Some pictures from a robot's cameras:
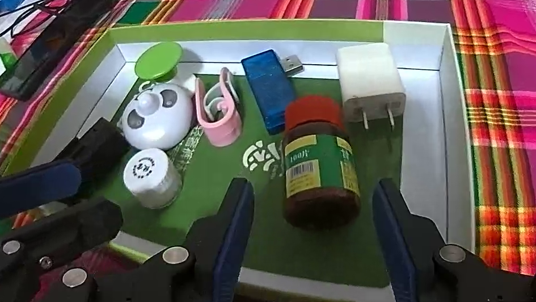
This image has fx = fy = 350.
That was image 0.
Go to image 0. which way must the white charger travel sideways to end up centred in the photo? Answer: Left
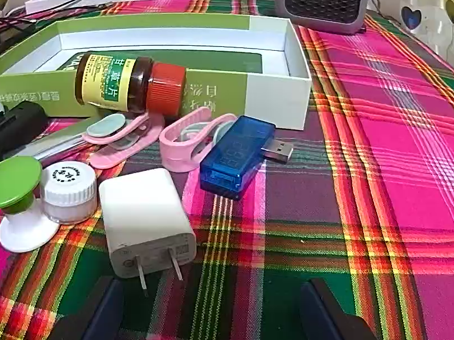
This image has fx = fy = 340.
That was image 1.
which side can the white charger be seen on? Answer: Left
